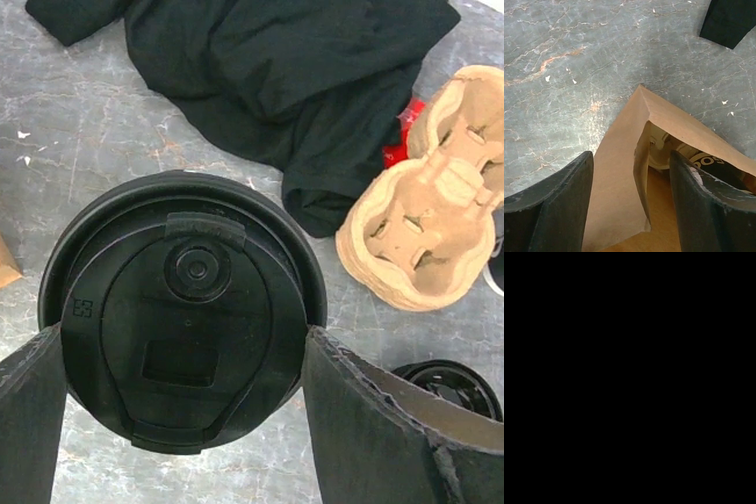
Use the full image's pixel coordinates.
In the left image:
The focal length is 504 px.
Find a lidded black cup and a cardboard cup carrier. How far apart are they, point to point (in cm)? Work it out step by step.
Lidded black cup: pixel (184, 302), depth: about 14.0 cm
Cardboard cup carrier: pixel (445, 192), depth: about 39.9 cm
Difference in the image plane: about 21.9 cm
Depth difference = 39.9 - 14.0 = 25.9 cm
Distance = sqrt(difference in the image plane^2 + depth difference^2) = sqrt(21.9^2 + 25.9^2) = 33.9 cm
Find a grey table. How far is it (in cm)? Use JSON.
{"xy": [51, 129], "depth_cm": 45.9}
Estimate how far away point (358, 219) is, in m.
0.385
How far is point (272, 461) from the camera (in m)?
0.424
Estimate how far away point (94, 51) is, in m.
0.475
